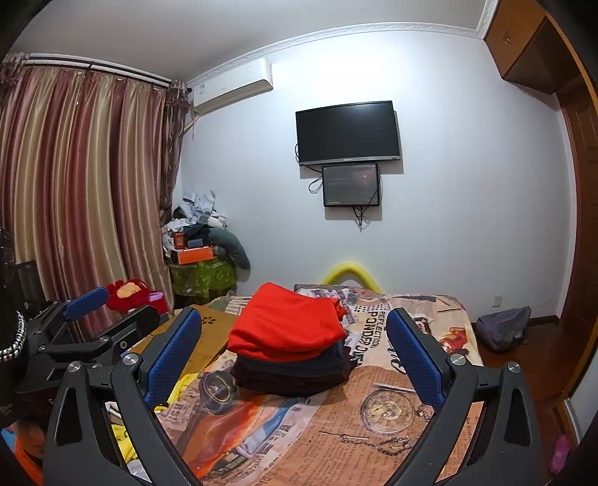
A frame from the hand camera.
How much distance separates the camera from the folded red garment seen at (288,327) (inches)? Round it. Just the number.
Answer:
18
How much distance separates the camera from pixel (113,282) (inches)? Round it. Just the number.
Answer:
52
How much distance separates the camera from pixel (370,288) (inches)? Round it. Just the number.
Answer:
63
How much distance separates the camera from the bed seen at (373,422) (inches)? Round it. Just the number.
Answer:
14
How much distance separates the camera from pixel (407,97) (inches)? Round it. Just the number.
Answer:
49
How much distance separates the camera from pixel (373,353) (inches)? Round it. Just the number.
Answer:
23
